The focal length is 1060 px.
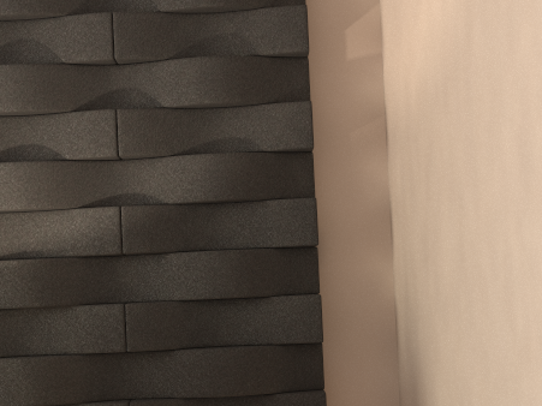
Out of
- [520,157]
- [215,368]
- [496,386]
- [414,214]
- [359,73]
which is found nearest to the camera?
[520,157]

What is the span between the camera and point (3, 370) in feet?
6.99

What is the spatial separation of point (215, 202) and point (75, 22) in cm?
47

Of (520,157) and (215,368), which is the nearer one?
(520,157)

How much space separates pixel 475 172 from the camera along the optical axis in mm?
1291

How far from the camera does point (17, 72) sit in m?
2.17

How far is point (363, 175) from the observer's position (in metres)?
2.26

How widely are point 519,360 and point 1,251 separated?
53.4 inches

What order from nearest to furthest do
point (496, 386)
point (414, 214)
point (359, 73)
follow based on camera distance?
point (496, 386), point (414, 214), point (359, 73)

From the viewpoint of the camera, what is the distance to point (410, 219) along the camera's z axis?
1921 mm

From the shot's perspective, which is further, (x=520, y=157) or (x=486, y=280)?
(x=486, y=280)

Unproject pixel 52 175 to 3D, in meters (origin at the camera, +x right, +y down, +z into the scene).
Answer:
(-0.44, -0.05, 2.17)

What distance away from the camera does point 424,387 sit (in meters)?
1.82

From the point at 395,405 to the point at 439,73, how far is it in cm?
93

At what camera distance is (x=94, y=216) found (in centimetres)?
216

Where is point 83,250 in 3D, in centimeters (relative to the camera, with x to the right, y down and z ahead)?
(-38, 10, 216)

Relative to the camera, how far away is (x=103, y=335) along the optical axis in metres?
2.14

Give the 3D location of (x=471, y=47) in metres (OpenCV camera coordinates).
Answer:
(0.24, -0.19, 1.28)

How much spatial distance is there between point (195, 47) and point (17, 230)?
53 cm

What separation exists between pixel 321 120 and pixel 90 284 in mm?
596

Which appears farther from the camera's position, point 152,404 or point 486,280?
point 152,404

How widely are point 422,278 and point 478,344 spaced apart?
0.49 metres

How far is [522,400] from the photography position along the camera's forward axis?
1088 mm
